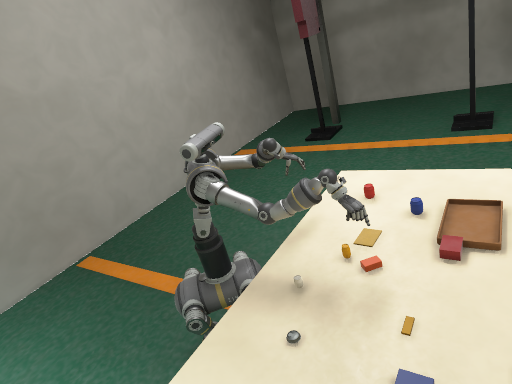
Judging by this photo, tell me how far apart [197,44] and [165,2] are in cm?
73.8

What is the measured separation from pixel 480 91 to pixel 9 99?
6.49 metres

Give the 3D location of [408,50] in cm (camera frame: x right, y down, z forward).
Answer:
(269.9, -250.4, 615.1)

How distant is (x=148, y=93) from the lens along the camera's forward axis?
15.479 ft

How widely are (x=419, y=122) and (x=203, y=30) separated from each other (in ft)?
11.86

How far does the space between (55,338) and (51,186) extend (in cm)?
164.9

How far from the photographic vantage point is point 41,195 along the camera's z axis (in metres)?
3.66

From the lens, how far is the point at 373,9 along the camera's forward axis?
241.50 inches

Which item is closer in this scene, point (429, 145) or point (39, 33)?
point (39, 33)

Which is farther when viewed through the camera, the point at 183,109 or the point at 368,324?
the point at 183,109

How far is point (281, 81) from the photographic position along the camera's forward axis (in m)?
7.47

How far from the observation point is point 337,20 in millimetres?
6532

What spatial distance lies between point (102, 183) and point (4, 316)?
1660 mm

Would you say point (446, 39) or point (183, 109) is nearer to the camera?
point (183, 109)

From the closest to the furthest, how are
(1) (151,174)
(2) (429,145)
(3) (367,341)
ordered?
(3) (367,341), (2) (429,145), (1) (151,174)

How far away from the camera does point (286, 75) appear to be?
7617 mm

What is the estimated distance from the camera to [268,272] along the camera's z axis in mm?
1586

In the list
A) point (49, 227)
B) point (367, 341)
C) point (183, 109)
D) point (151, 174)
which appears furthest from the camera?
point (183, 109)

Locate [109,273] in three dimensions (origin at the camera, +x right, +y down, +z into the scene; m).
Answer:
(-1.484, 0.826, 3.520)

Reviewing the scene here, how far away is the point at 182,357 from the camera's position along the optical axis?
2296 mm

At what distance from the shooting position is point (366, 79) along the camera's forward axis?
676.6 cm

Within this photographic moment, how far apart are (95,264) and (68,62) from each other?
224.9 centimetres

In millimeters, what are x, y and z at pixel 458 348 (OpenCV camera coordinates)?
(597, 461, 1024)
